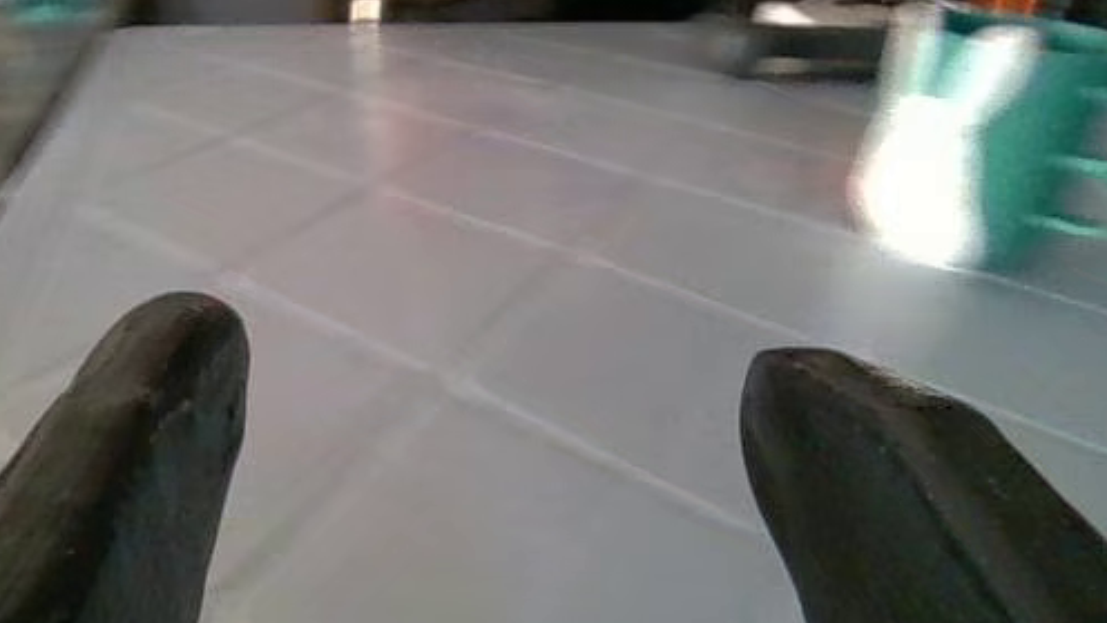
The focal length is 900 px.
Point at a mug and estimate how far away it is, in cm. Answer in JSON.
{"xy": [994, 103], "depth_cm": 33.0}
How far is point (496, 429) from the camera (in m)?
0.266
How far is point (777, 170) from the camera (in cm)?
47.5
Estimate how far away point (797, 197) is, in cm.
44.3
